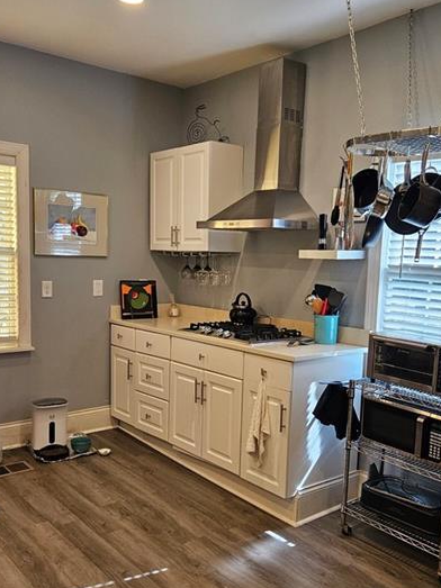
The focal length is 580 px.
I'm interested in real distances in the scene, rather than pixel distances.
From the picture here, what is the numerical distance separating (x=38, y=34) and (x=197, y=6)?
47.1 inches

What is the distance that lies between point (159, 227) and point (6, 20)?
1767 millimetres

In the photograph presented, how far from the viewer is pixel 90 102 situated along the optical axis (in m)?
4.49

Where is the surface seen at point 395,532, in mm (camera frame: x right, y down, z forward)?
(872, 1189, 2773)

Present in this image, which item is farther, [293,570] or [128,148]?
[128,148]

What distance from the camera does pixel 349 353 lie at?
334 cm

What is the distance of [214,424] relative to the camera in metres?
3.60

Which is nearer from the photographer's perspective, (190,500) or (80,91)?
(190,500)

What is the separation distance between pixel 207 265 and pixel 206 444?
5.29ft

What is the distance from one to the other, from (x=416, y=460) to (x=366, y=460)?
2.69 ft

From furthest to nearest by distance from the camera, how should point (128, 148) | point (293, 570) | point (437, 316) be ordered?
1. point (128, 148)
2. point (437, 316)
3. point (293, 570)

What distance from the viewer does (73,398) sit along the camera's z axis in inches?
179

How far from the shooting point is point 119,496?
344cm

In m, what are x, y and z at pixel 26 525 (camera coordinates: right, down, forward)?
(-1.04, 1.25, 3.05)

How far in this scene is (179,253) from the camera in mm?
4976

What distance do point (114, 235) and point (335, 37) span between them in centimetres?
219

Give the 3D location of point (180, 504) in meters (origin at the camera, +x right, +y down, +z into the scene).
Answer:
(-0.24, 1.25, 3.35)

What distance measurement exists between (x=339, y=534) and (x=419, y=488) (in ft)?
1.64

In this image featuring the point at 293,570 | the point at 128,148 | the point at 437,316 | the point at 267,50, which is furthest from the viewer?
the point at 128,148

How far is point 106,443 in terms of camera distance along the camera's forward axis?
4.38 metres

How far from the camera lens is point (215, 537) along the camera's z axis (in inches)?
116

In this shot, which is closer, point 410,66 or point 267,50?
point 410,66

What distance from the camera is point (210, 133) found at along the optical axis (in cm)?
471
